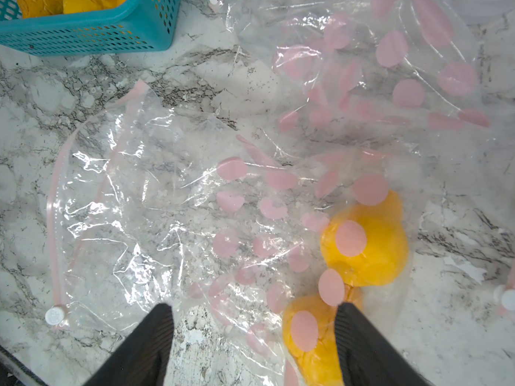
Question: How far should I advance the hand so its fingertips are level with the slider at (55,315)?
Answer: The axial distance from the jaws to the slider at (55,315) is 3.3 in.

Question: How far should I advance the hand so its fingertips are level with the yellow pear at (367,240)?
Answer: The axial distance from the jaws to the yellow pear at (367,240) is 3.4 in.

Question: Which side would I find the yellow pear at (367,240) on relative to my fingers, left or right?
Answer: With the gripper as reference, the yellow pear at (367,240) sits to the right.

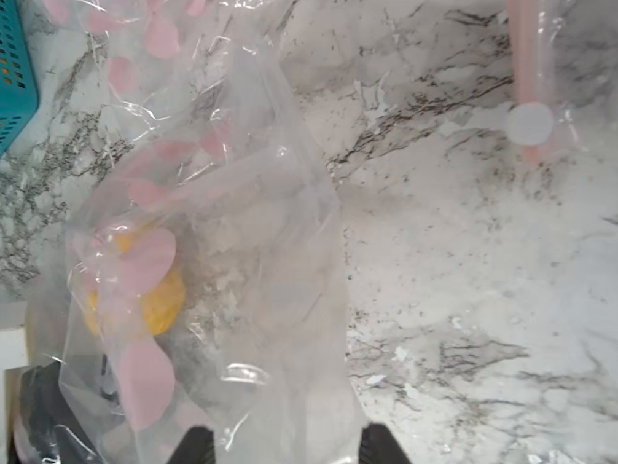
Question: How far should I advance the hand so its fingertips are level with the pink zip strip?
Answer: The axial distance from the jaws to the pink zip strip is 5.5 in.

Question: Which side would I find the pink zip strip on relative to my fingers, left or right?
Answer: With the gripper as reference, the pink zip strip sits to the right.

